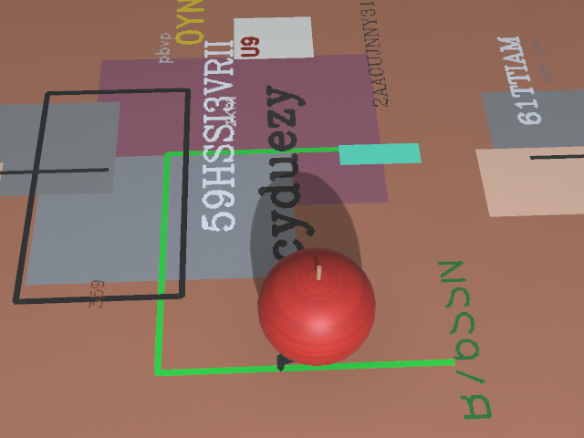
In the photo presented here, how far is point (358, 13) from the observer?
2.133 feet

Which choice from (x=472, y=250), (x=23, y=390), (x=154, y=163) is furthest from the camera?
(x=154, y=163)

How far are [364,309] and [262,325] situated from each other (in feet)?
0.181

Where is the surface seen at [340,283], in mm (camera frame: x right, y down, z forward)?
(25, 33, 450)

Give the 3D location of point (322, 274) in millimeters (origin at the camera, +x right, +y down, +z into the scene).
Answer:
(16, 28, 452)

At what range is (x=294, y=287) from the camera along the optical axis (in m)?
0.449

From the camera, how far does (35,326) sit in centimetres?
49.8

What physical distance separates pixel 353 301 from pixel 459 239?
0.378ft

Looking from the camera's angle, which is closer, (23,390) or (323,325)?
(323,325)

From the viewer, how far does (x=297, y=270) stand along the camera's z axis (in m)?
0.454

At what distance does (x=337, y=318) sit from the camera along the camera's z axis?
445 mm

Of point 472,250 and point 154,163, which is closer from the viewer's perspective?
point 472,250

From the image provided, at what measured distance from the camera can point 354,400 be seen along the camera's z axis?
18.69 inches

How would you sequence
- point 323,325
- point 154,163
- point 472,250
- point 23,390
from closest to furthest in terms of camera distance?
point 323,325 → point 23,390 → point 472,250 → point 154,163

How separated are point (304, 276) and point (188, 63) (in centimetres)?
23.1

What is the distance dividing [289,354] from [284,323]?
2.0 cm

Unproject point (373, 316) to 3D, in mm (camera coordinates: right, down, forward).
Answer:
(43, 51, 464)

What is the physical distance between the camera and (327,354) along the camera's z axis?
453 mm

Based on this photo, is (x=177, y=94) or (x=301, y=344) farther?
(x=177, y=94)

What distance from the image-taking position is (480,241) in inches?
21.05

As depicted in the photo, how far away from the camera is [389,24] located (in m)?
0.644

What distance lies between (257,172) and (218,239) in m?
0.057

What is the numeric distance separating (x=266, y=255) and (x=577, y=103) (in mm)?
244
